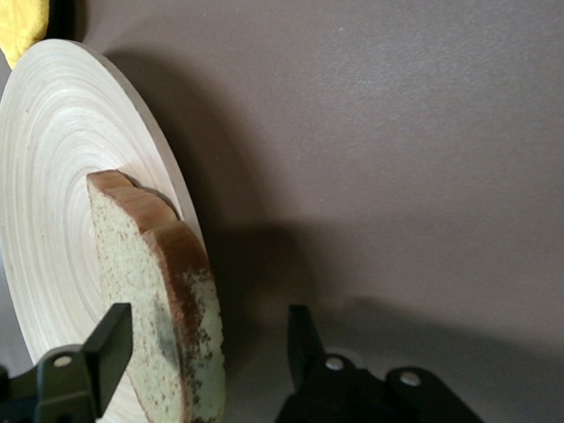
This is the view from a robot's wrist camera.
With pixel x increasing to the right, is the image centre's x minus the plate at column 51, row 186's x-coordinate positive or negative?
positive

If you had to point to where the bread at column 158, row 291 isn't, would you point right or left of centre?
right

